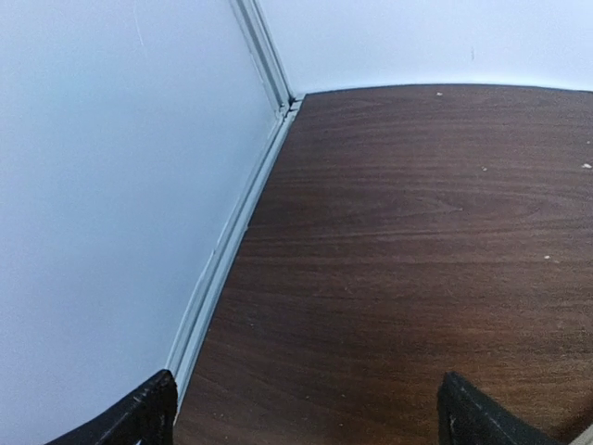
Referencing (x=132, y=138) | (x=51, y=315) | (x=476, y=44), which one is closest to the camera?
(x=51, y=315)

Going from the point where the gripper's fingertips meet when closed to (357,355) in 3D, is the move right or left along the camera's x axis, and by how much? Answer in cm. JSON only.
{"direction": "right", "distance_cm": 3.5}

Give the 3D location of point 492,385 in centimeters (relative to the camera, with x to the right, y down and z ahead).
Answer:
(12.2, 9.9, 16.2)

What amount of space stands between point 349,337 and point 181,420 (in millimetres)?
150

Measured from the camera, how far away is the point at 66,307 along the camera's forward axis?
0.586 feet

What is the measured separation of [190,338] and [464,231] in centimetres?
25.5

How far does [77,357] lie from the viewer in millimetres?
179

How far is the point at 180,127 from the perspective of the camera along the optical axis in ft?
0.987

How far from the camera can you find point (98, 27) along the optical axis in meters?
0.188

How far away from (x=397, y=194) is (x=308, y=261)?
0.348 ft

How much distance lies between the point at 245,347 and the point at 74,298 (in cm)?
13.9

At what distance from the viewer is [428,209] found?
264 millimetres

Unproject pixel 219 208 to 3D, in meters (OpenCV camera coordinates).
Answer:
(-0.101, -0.028, 0.356)

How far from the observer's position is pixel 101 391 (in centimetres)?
19.2

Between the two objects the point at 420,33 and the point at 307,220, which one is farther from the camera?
the point at 420,33

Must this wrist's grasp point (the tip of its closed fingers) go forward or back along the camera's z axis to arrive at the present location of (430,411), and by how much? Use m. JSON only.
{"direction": "forward", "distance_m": 0.073}

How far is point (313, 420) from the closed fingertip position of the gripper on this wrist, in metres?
0.116

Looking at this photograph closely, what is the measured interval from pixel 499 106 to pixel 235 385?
429 millimetres

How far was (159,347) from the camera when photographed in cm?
25.7

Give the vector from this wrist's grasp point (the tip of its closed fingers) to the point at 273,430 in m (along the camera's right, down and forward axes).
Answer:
(-0.023, 0.083, 0.092)

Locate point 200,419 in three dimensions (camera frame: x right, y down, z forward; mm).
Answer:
(-80, 143, 201)

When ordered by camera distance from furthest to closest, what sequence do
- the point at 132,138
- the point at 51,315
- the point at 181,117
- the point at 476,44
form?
the point at 476,44 > the point at 181,117 > the point at 132,138 > the point at 51,315

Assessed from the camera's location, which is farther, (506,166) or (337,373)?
(506,166)

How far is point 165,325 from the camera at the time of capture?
0.880 ft

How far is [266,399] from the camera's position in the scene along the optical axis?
0.201 meters

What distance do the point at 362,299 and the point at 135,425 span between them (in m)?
0.188

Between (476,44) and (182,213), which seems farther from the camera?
(476,44)
